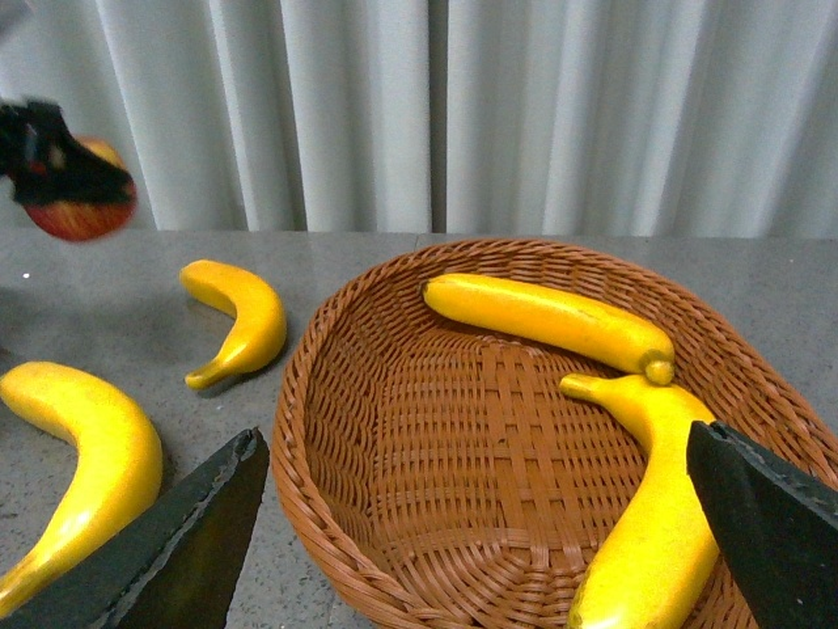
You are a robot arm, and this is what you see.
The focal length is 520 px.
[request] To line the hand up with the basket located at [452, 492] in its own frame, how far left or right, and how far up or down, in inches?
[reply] right by 0.4 inches, down by 5.8 inches
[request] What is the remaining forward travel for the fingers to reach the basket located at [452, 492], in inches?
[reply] around 4.6 inches
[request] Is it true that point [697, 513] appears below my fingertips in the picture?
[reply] yes
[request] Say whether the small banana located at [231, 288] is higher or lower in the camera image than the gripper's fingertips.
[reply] higher
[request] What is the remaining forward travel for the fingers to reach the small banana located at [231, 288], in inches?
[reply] around 12.3 inches
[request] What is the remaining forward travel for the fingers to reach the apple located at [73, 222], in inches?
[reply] around 9.4 inches
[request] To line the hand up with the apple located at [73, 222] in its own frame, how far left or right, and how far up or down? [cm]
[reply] left by 22.8 centimetres, down by 4.0 centimetres
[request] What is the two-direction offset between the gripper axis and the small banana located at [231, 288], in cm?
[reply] left by 16.6 centimetres, down by 12.4 centimetres
